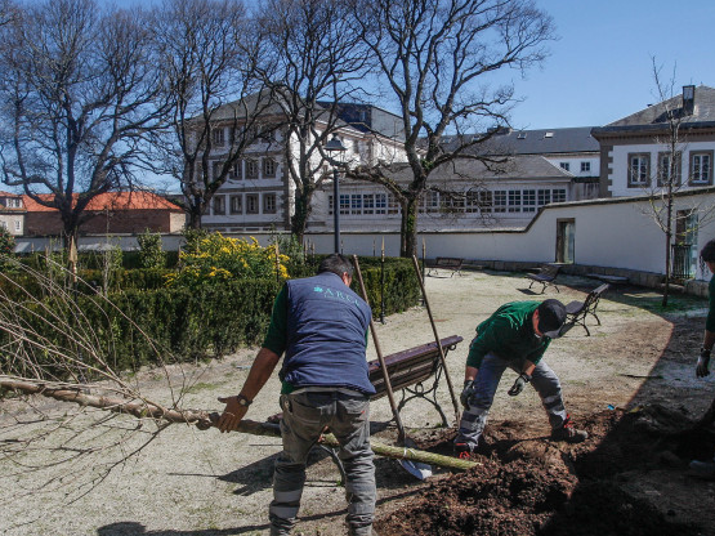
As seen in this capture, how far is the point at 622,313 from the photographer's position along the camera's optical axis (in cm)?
1224

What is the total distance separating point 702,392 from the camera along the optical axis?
614 cm

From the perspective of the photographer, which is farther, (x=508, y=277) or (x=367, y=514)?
(x=508, y=277)

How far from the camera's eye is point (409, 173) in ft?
136

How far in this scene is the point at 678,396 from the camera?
238 inches

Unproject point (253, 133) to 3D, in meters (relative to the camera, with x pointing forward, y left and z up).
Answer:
(32.16, 5.45, 7.03)

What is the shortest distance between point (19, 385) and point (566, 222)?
2262 centimetres

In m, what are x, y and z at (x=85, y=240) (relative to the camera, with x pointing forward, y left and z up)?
(34.16, 15.07, 1.53)

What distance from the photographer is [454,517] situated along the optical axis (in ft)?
11.3

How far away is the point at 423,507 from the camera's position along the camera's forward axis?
3668 millimetres

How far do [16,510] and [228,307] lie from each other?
4.89 meters

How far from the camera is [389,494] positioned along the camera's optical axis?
4040mm

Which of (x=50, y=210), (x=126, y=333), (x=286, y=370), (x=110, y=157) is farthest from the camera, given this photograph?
(x=50, y=210)

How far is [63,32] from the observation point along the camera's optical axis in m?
28.0

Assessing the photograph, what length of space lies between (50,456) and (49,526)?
1311 millimetres

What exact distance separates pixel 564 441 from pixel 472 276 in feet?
58.6

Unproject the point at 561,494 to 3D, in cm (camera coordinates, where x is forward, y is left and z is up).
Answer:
(352, -118, -131)

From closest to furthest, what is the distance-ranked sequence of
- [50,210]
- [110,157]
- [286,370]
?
[286,370], [110,157], [50,210]

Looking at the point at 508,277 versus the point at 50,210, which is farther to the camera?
the point at 50,210

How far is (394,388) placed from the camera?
197 inches

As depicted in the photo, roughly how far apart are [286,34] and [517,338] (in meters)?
24.3

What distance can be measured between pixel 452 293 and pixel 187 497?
43.0ft

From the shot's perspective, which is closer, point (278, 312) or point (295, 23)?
point (278, 312)
